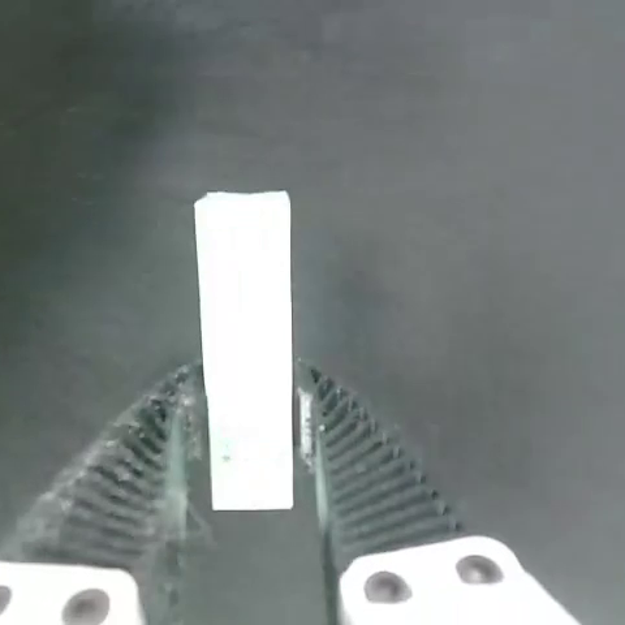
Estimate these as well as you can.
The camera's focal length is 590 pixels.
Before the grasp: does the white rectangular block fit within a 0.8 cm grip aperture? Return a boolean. False
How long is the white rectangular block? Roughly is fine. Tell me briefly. I make the white rectangular block about 7 cm.
